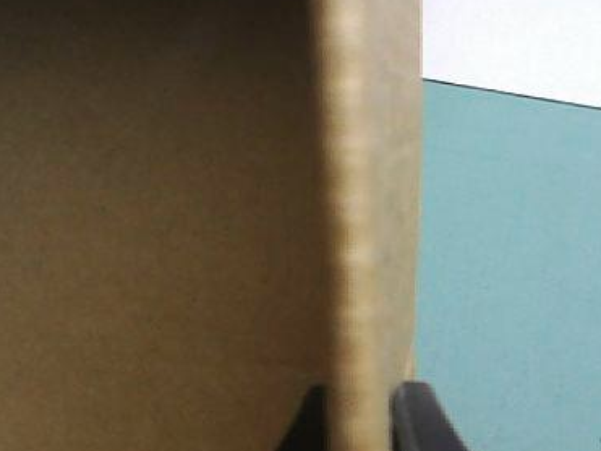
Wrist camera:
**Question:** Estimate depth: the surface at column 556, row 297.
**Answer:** ~42.9 centimetres

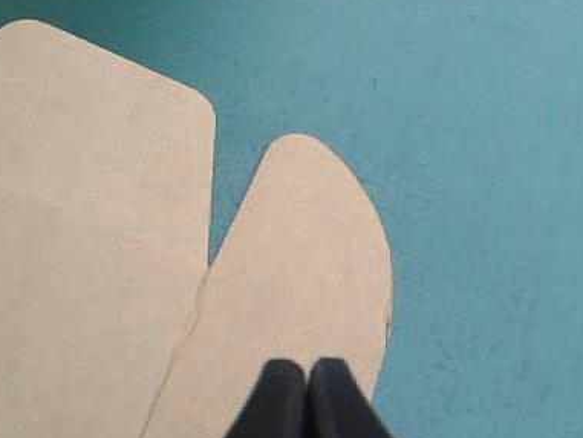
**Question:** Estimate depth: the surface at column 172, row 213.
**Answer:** ~40.1 centimetres

